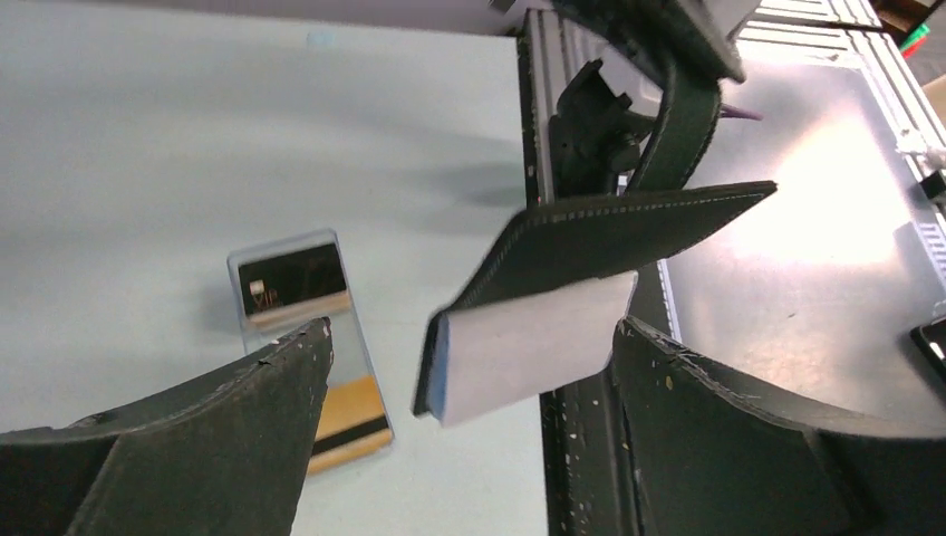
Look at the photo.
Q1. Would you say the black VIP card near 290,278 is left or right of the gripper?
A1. left

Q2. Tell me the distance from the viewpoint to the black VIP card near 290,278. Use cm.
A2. 42.2 centimeters

